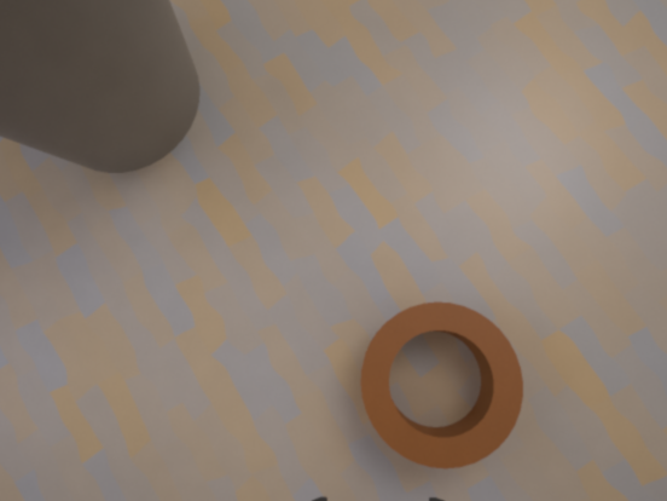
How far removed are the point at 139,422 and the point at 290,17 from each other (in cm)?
16.3

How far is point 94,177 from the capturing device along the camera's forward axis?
0.201m

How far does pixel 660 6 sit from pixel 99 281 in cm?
23.7

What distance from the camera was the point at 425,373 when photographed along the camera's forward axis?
0.594ft

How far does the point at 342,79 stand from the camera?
0.201 metres

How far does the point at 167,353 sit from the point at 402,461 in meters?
0.090

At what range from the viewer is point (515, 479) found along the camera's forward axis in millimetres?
174

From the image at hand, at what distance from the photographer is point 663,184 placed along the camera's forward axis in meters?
0.186

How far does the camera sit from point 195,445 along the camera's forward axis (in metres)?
0.182

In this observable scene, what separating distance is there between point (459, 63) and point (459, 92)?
12mm

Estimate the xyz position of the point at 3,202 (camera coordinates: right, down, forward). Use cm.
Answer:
(-12.8, -1.9, 20.2)

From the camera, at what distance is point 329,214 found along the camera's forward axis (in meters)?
0.192

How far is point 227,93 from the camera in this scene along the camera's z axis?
0.203 meters

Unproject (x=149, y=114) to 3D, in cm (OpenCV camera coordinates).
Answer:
(-5.9, -4.4, 16.7)
